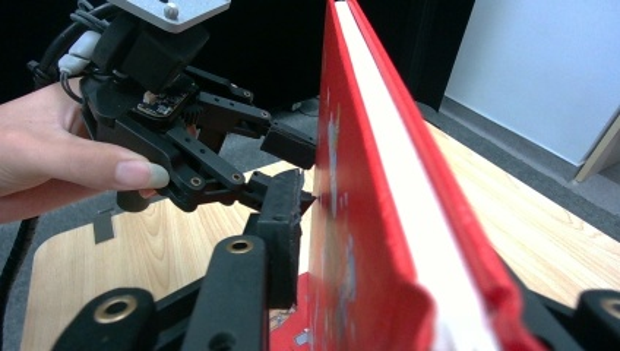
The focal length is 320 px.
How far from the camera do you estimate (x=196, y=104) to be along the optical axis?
7.81 inches

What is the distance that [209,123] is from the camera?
21.1 centimetres

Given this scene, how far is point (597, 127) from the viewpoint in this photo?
3.898 feet

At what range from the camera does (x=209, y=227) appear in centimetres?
39.1

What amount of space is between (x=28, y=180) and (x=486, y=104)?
5.812 ft

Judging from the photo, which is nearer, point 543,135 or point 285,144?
point 285,144

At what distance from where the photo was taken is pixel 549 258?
1.145ft

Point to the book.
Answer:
(380, 182)

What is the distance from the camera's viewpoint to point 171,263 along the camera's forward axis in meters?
0.350

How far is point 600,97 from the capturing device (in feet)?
3.773

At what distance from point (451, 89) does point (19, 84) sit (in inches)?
72.81

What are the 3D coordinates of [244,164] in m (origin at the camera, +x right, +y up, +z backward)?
(-0.288, 0.054, -1.445)

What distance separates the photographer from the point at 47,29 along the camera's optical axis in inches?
37.36

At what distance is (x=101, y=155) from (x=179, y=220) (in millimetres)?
267

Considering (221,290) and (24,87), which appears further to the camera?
(24,87)

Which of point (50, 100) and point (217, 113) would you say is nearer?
point (50, 100)

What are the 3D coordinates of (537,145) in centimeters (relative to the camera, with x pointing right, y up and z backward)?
(101.3, 13.6, -139.0)

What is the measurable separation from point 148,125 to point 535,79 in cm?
159.7
